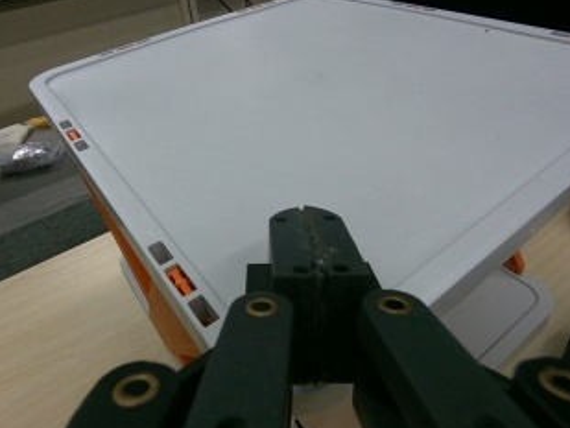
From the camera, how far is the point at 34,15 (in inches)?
43.37

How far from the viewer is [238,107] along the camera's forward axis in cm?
19.0

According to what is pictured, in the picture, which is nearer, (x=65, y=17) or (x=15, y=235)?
(x=65, y=17)

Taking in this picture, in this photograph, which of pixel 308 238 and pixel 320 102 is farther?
pixel 320 102

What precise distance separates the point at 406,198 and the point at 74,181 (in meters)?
1.573

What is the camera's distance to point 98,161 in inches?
6.31

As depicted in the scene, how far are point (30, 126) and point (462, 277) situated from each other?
6.864 ft

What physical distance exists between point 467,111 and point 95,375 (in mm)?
284

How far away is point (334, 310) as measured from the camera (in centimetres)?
7.8

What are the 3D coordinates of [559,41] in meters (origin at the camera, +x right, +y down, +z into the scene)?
(0.147, -0.092, 0.218)

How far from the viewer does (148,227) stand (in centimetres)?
12.8

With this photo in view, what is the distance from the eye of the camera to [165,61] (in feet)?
0.795

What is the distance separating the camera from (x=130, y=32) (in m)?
1.278

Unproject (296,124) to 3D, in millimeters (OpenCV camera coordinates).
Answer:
(5, -39, 174)

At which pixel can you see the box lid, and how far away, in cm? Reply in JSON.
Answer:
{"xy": [397, 122], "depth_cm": 17.0}

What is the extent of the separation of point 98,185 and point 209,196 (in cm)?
4.9

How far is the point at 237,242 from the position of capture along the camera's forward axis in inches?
4.14

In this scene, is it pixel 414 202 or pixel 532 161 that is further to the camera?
pixel 532 161
